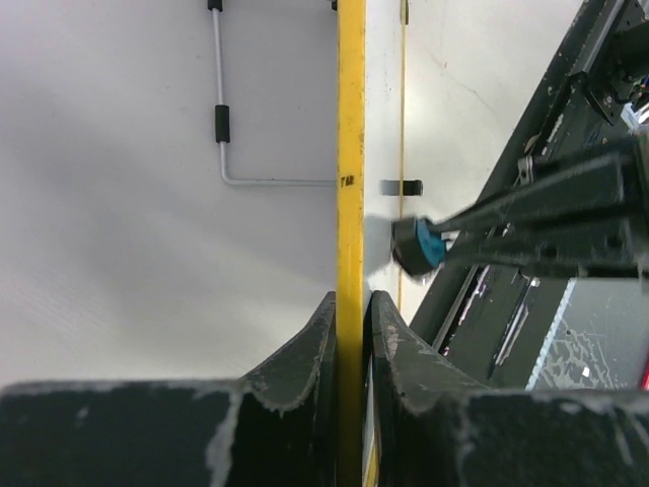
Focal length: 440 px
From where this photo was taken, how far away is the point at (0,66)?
0.274 m

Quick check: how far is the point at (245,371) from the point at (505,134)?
0.352 m

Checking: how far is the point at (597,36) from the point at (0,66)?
0.629 m

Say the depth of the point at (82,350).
0.282 m

